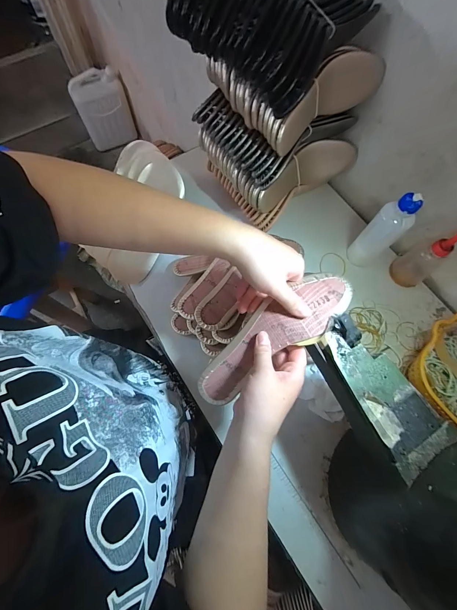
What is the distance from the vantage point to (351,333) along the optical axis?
33.9 cm

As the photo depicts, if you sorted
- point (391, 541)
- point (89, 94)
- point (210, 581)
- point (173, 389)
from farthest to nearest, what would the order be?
1. point (89, 94)
2. point (173, 389)
3. point (391, 541)
4. point (210, 581)

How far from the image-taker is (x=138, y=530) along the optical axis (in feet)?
0.649

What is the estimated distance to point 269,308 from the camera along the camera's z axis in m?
0.351

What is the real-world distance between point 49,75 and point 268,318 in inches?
80.70

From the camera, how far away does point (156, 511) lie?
0.231 m

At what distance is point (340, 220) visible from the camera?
1.942 ft

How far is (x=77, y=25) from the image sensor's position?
4.499 ft

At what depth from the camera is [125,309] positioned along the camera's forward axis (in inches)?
52.82

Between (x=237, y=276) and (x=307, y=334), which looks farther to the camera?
(x=237, y=276)

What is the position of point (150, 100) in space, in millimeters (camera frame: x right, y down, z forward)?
(-358, -932, 1271)

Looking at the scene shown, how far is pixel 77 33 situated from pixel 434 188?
1865 millimetres

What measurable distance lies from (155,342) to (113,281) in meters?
0.937

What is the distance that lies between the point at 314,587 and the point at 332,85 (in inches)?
29.69

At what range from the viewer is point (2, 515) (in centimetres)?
14.0

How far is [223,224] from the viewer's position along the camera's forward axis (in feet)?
0.907

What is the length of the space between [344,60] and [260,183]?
0.202 metres

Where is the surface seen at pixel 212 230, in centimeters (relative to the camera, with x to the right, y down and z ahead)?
(-1.6, -7.4, 27.6)

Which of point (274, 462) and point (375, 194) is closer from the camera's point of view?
point (274, 462)

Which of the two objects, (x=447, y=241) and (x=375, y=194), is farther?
(x=375, y=194)

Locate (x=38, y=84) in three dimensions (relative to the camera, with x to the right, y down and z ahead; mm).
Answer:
(-1054, -1220, 1535)

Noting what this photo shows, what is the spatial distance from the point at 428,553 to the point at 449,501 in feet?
0.175

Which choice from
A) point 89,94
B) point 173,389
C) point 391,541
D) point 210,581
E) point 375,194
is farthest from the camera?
point 89,94
